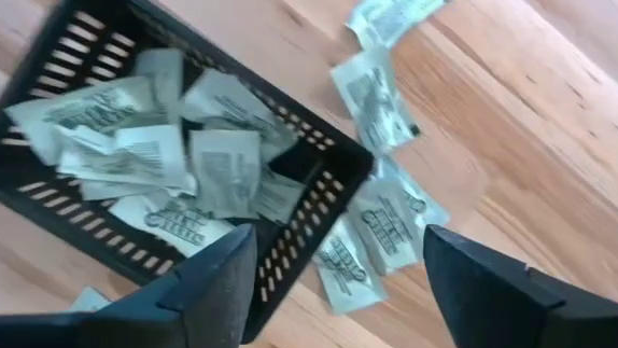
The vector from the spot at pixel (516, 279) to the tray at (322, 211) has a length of twelve centimetres.
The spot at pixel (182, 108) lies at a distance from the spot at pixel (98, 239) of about eight centimetres.
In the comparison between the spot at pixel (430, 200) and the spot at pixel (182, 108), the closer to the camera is the spot at pixel (182, 108).
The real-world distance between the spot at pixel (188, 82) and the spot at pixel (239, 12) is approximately six centimetres.
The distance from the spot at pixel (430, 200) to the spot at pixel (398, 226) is three centimetres.
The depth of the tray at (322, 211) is eighteen centimetres.
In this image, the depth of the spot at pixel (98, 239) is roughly seventeen centimetres.
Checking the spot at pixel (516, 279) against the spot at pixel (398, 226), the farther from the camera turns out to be the spot at pixel (398, 226).
